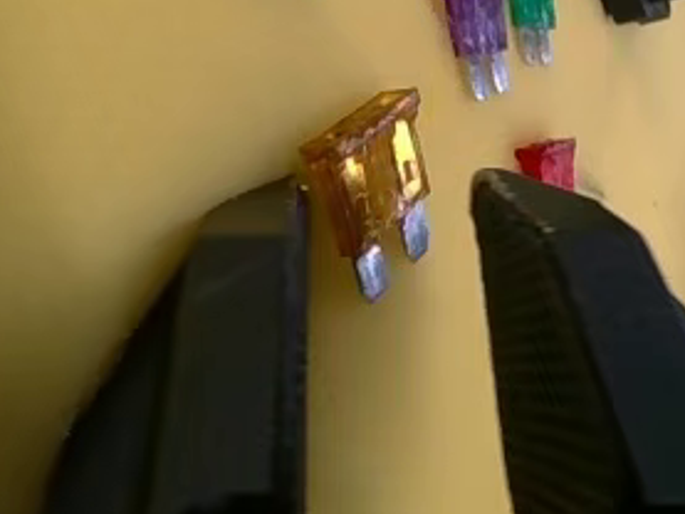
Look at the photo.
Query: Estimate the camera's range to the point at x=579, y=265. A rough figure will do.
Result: Somewhere near 0.07 m.
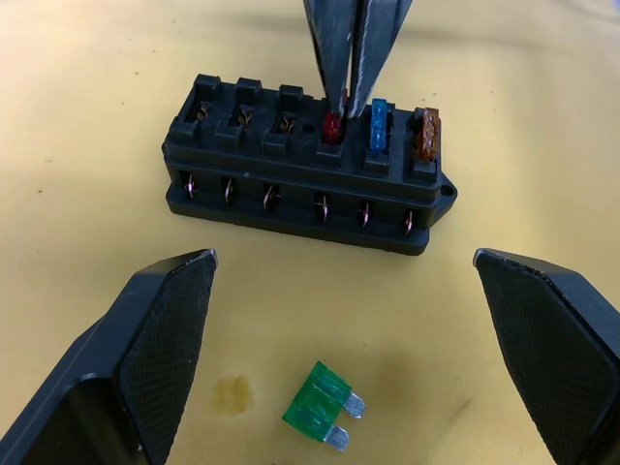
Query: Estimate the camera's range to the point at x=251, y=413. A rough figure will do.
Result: Somewhere near 0.11 m.
